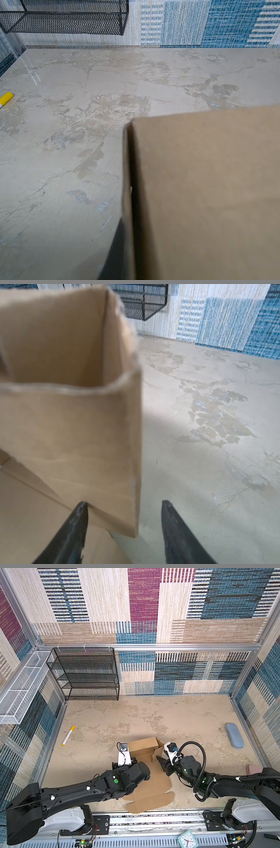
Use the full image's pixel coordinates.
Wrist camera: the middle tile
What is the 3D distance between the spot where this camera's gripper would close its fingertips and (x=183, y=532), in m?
0.037

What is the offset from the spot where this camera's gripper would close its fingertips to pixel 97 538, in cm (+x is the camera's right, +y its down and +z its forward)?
(-3.6, 6.7, 7.4)

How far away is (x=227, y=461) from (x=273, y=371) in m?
0.281

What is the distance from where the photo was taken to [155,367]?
41.2cm

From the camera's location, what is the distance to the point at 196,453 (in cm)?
24.3

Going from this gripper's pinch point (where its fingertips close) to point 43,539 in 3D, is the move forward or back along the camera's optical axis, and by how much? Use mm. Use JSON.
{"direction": "forward", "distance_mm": 72}

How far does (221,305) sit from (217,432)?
363mm

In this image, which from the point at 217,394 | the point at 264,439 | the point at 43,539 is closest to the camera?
the point at 43,539

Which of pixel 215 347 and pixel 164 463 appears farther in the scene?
pixel 215 347

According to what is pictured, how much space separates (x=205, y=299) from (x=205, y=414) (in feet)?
1.139

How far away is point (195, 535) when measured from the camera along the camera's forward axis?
17.7 centimetres

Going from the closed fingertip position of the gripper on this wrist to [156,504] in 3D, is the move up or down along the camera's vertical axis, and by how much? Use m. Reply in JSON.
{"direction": "down", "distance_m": 0.042}

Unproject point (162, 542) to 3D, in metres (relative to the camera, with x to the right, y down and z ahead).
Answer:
(0.023, 0.118, 0.172)

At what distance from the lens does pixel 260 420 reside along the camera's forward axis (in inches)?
11.28

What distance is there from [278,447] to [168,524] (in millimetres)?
252

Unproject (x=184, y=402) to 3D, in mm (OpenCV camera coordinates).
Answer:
(85, -39, 318)

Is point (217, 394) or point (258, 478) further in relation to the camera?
point (217, 394)

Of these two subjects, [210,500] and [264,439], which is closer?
[210,500]

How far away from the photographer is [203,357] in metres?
0.435

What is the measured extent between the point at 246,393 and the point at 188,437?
0.165 m

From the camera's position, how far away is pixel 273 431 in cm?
27.0

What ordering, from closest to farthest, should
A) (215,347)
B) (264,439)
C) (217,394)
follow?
1. (264,439)
2. (217,394)
3. (215,347)

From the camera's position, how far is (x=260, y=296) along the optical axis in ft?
1.307

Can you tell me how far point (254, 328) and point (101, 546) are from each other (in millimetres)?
553

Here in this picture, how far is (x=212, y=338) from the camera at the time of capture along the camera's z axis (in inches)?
19.46

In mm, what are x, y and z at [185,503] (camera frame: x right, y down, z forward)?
(54, 89, 199)

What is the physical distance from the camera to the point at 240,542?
17.5cm
